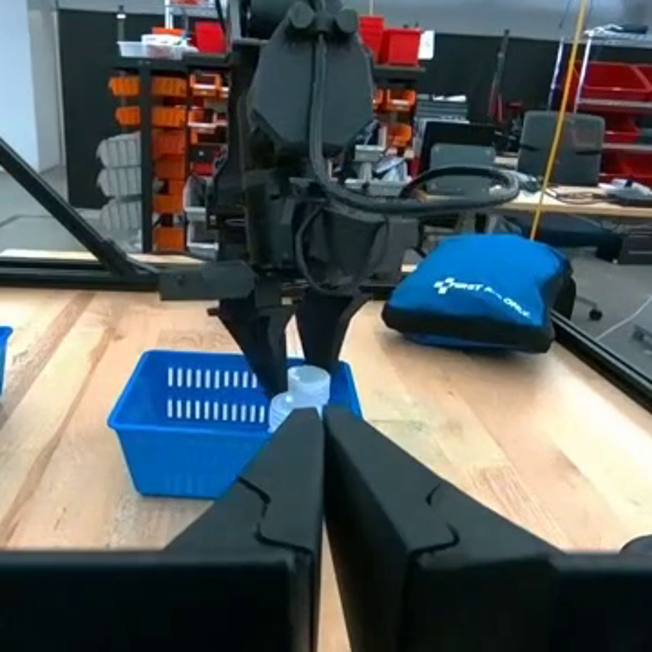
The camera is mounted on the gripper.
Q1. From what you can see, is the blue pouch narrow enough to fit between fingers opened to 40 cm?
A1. yes

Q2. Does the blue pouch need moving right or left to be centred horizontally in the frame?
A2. left

